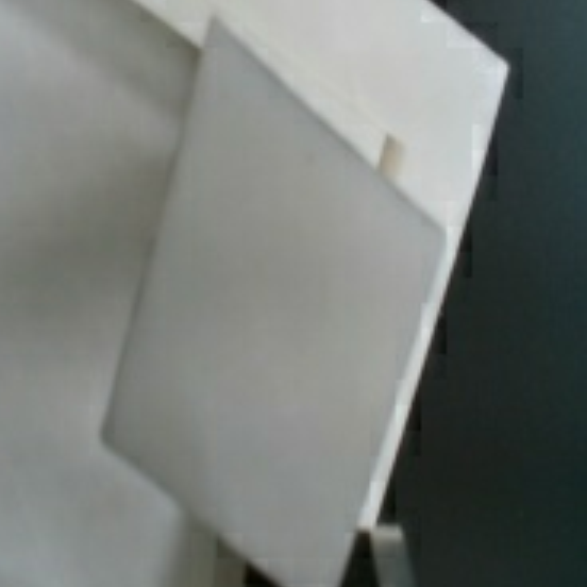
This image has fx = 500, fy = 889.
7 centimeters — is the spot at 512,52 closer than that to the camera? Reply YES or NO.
NO
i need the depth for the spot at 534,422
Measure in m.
Its depth is about 0.182 meters.
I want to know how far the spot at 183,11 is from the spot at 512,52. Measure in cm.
Best guess: 10.0 centimeters.
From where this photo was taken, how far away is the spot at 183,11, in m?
Roughly 0.120 meters from the viewpoint.
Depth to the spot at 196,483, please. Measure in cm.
Somewhere near 6.7 centimeters.
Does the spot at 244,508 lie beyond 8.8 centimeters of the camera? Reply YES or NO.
NO
